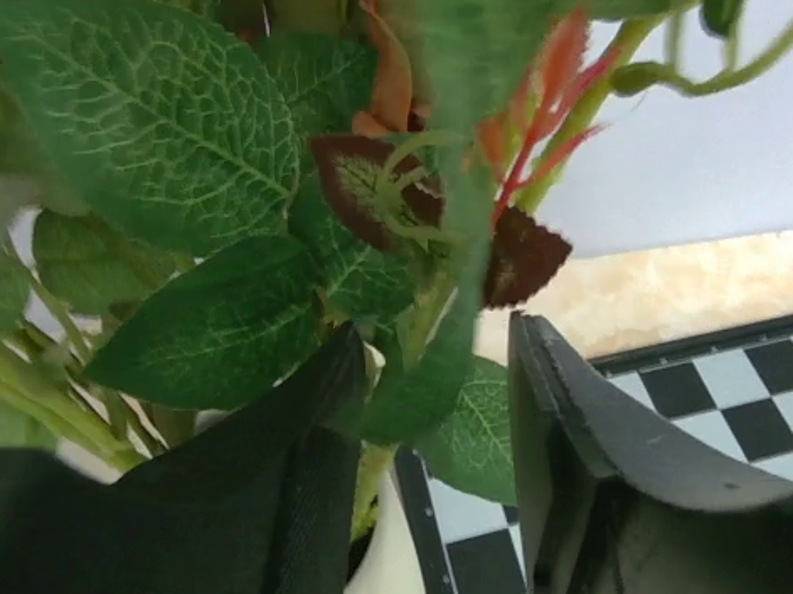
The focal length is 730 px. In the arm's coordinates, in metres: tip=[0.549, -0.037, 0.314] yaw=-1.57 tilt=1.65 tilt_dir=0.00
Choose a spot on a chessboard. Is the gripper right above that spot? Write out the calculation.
Chessboard: at (782, 389)
Going straight down, the gripper lands at: (444, 333)
Gap right in the image ≈ 0.209 m
Gap up in the image ≈ 0.156 m, ignoring height (the point only appears below the landing spot because of the viewpoint)
Image right, in the arm's axes = (cos(yaw), sin(yaw)) = (cos(-1.57), sin(-1.57)) = (0.001, -1.000)
Image up, in the arm's axes = (-sin(yaw), cos(yaw)) = (1.000, 0.001)
Move = gap right * image right + gap up * image up = 0.209 * (0.001, -1.000) + 0.156 * (1.000, 0.001) = (0.156, -0.209) m
Goal = tip + move = (0.549, -0.037) + (0.156, -0.209) = (0.705, -0.246) m
Length of the move = sqrt(0.156^2 + (-0.209)^2) = 0.261 m
Lined up (within 0.02 m)? 0.261 >= 0.02, so no
